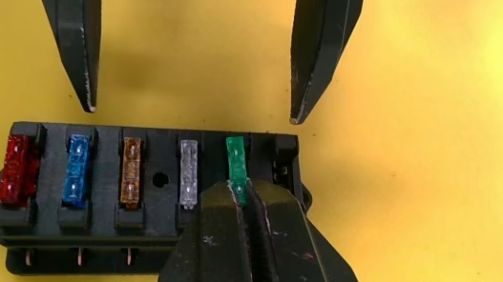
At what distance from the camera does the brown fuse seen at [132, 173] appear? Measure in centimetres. 10.6 centimetres
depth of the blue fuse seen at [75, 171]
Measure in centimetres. 10.3 centimetres
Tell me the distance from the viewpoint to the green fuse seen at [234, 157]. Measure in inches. 4.4 inches
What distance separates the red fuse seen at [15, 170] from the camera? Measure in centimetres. 10.0 centimetres
